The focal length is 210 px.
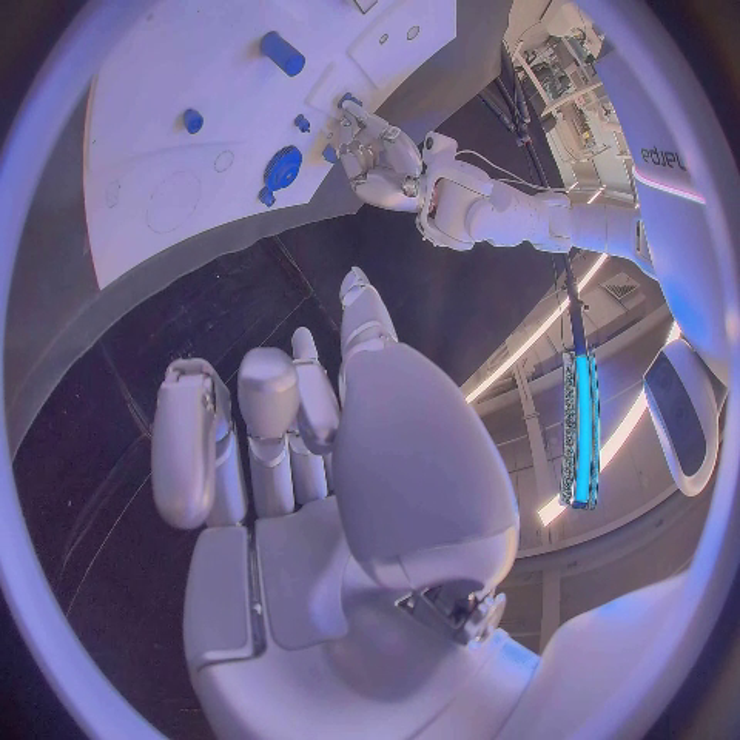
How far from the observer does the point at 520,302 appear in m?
1.097

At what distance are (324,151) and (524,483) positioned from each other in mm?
3060

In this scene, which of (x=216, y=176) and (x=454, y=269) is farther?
(x=454, y=269)

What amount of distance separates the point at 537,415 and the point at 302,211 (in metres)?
2.754

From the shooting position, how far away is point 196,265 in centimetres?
24.1

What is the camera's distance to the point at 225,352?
27.66 inches

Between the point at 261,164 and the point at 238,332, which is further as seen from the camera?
the point at 238,332

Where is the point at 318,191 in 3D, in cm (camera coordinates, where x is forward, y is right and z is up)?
(39.0, -10.1, 31.2)

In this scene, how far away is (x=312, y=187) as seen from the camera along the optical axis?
35.2 centimetres

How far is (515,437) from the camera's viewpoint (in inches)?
85.58

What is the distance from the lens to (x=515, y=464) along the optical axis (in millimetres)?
2121

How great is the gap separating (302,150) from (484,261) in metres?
1.102

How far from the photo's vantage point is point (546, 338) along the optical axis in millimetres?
2502

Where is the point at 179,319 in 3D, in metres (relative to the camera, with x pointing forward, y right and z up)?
(0.556, -0.653, 0.139)

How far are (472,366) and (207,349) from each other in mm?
1434

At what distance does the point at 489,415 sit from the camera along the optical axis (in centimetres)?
276.3

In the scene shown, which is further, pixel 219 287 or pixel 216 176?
pixel 219 287
